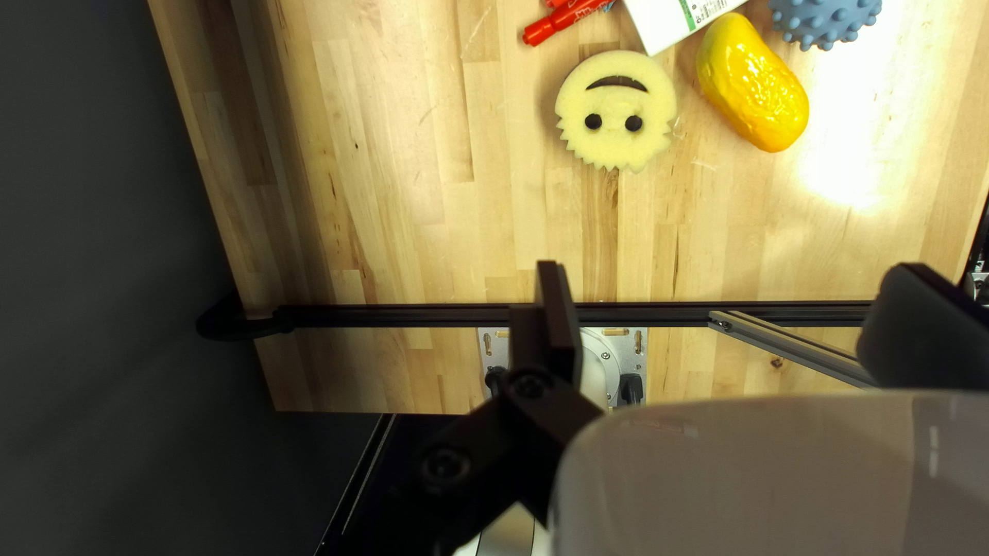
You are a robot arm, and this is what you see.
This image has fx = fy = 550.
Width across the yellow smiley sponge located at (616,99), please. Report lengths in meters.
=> 0.098 m
